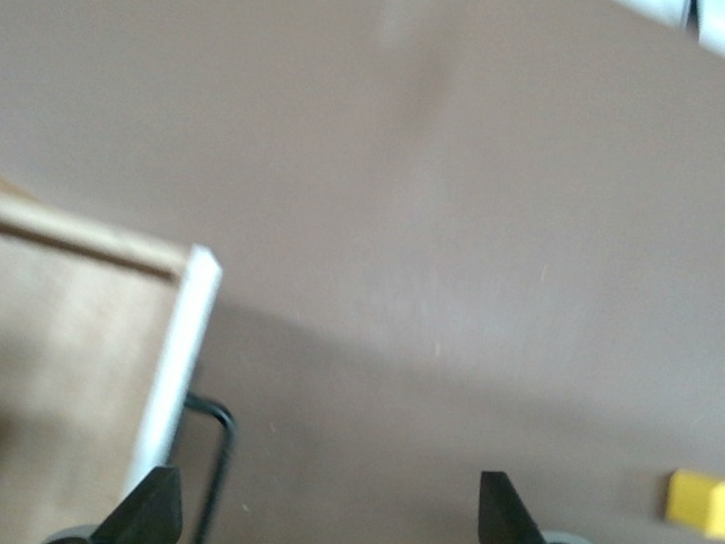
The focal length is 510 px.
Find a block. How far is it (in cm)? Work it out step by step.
Pixel: (713, 505)
Opposite edges: (705, 536), (717, 478)
Size in pixels = √((717 - 705)² + (536 - 478)²) = 59 px
Real size ≈ 5.5 cm
Depth = focal length × real size / size in pixels = 510 × 5.5 / 59 = 47.5 cm
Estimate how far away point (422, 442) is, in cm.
45.6
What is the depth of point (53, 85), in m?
0.390
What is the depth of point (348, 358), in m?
0.442
